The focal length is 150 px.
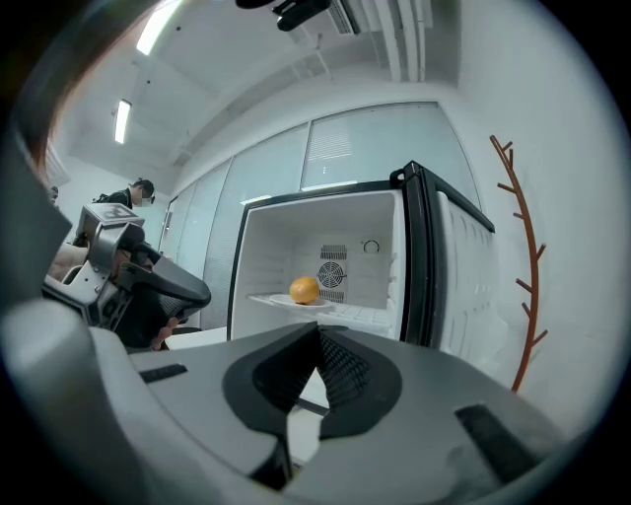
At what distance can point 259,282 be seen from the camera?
0.403m

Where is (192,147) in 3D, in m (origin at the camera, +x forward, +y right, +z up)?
(2.374, -2.799, 2.348)

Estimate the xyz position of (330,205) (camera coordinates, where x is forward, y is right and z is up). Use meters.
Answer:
(0.299, 0.030, 0.094)

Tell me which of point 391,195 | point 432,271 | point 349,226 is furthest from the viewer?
point 349,226

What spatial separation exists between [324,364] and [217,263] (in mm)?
1436

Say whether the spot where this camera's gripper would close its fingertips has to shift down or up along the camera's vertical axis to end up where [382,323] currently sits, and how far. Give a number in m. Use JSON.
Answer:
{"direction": "down", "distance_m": 0.074}

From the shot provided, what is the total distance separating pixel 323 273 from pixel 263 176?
1.085 metres

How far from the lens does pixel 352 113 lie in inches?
35.04

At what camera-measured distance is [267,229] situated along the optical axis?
1.388 ft

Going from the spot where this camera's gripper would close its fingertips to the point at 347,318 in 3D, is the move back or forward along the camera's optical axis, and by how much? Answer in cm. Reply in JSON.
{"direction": "forward", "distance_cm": 15.1}

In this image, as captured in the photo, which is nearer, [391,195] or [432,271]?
[432,271]

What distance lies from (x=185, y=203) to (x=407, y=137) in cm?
309.8

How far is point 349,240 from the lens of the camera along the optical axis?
44.6 centimetres

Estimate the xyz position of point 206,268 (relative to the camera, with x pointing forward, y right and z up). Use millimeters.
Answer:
(1284, -1094, -178)

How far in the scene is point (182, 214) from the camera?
1.973 m

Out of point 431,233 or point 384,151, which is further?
point 384,151

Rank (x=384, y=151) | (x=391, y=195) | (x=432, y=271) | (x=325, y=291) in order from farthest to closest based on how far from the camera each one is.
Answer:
1. (x=384, y=151)
2. (x=325, y=291)
3. (x=391, y=195)
4. (x=432, y=271)

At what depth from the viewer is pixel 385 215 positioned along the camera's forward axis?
0.295 meters

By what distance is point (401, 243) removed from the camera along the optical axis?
209 millimetres

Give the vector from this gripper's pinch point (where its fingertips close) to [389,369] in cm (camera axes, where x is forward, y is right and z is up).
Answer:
(-5.7, 3.8, 0.3)

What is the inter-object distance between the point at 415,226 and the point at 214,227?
1.668m

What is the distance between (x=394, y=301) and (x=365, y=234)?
0.785ft

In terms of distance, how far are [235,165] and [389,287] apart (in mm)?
1884

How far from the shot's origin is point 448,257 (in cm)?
15.1

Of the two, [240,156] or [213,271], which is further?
[240,156]

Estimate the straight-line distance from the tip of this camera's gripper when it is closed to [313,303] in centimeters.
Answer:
22.2

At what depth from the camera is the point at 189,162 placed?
261.0 centimetres
